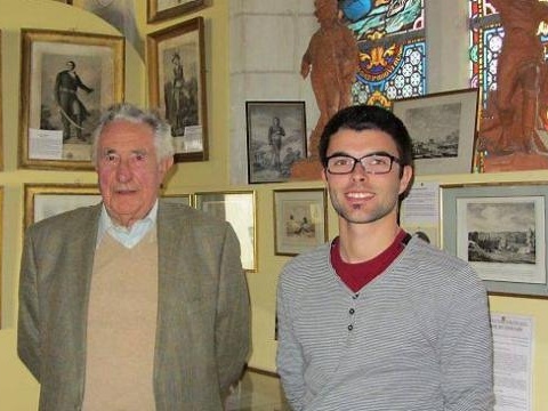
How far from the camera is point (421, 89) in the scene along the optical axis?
11.7 ft

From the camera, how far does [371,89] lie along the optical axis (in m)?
3.77

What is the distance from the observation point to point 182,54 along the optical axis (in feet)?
12.9

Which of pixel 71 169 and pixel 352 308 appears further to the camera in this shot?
pixel 71 169

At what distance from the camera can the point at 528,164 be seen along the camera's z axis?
2570mm

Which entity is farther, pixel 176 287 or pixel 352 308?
pixel 176 287

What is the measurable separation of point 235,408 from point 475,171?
4.34ft

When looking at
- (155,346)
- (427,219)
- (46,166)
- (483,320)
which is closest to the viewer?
(483,320)

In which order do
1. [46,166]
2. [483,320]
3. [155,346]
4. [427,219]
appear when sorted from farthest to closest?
[46,166], [427,219], [155,346], [483,320]

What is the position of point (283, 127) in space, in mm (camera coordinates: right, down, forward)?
(44, -352, 3681)

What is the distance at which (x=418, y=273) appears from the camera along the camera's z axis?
1649 mm

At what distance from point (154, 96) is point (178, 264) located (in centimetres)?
199

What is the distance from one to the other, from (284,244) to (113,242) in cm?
120

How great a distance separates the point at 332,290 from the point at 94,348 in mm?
765

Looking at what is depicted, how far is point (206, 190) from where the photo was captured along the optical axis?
12.4 ft

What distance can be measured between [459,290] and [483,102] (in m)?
1.81

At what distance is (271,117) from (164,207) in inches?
56.7

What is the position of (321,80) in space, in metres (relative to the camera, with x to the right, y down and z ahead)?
(0.19, -0.51, 3.35)

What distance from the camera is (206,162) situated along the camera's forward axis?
388 cm

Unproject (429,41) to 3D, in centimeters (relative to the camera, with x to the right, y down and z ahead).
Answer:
(66, -69, 348)

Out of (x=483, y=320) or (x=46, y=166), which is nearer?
(x=483, y=320)

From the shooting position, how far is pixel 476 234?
98.0 inches

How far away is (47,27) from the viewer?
137 inches
